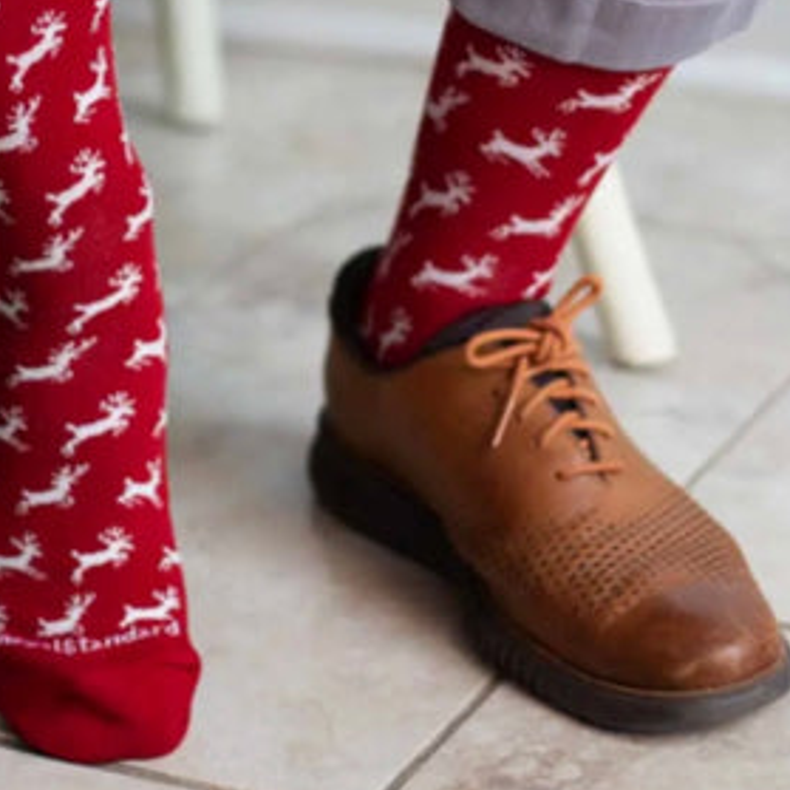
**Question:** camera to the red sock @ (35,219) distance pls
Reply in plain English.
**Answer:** The camera sees the red sock @ (35,219) at a depth of 170 centimeters.

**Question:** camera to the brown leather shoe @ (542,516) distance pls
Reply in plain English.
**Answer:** The camera sees the brown leather shoe @ (542,516) at a depth of 183 centimeters.

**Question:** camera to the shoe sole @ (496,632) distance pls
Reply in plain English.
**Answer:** The camera sees the shoe sole @ (496,632) at a depth of 183 centimeters.

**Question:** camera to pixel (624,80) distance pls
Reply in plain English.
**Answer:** The camera sees pixel (624,80) at a depth of 181 centimeters.

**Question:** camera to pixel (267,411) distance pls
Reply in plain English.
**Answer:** The camera sees pixel (267,411) at a depth of 211 centimeters.

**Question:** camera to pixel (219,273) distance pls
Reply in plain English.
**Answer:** The camera sees pixel (219,273) at a depth of 233 centimeters.

